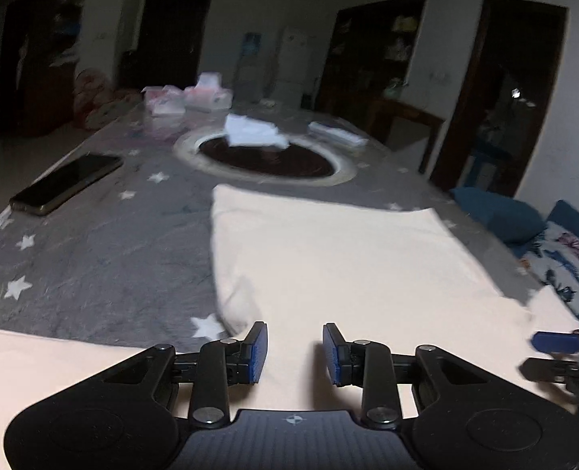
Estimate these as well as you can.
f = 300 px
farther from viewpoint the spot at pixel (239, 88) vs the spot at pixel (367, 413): The spot at pixel (239, 88)
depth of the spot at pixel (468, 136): 2.197 metres
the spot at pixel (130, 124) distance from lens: 0.555 metres
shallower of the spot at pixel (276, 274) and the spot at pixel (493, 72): The spot at pixel (276, 274)
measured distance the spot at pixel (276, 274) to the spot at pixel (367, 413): 0.162 metres
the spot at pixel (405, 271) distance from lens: 0.247 metres
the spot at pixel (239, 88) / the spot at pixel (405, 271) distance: 4.807 metres
